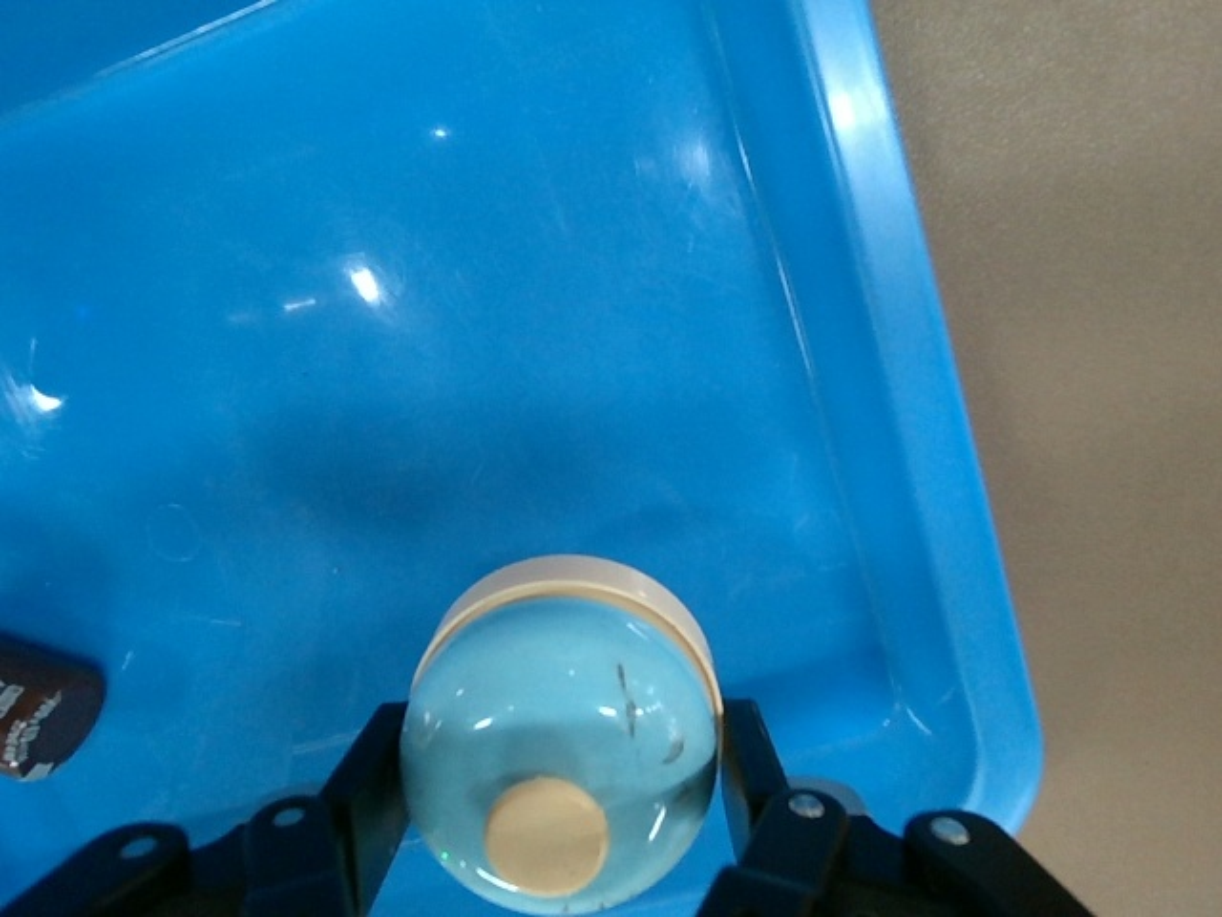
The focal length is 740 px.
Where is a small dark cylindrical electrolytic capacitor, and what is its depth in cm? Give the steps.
Pixel: (52, 692)
Endpoints: (52, 652), (52, 770)
Size in the image = 770 - 652 = 118 px
Actual size: about 3.1 cm
Distance from the camera = focal length * actual size / size in the image = 740 * 3.1 / 118 = 19.4 cm
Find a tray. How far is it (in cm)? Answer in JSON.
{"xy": [401, 297], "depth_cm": 17.9}
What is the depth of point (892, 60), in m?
0.16
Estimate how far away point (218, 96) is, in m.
0.17
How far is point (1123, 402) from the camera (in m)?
0.17
